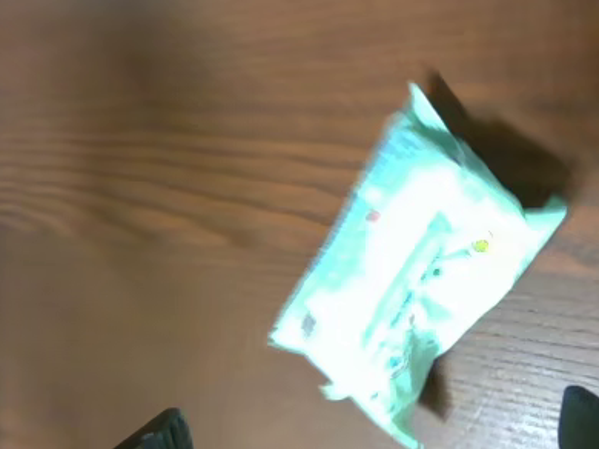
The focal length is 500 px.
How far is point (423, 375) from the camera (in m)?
0.191
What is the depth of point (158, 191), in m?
0.300
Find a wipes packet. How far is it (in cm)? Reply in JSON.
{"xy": [432, 246], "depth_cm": 17.3}
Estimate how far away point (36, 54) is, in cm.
37.0
